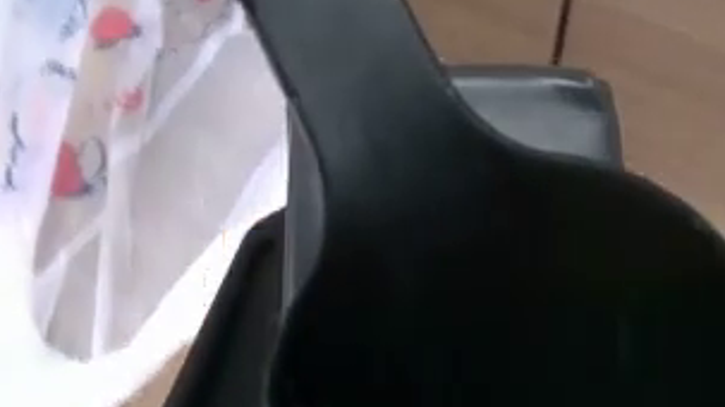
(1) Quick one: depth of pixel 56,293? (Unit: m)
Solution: 0.436 metres from the camera.
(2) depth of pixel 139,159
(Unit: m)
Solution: The camera is 0.465 metres from pixel 139,159.
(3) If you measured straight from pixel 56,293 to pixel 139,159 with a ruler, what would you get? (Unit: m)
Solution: I'd say 0.091 metres.
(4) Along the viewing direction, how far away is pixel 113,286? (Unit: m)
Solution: Approximately 0.433 metres.
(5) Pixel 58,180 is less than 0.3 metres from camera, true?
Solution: no
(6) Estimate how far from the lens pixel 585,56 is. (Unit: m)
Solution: Approximately 0.431 metres.
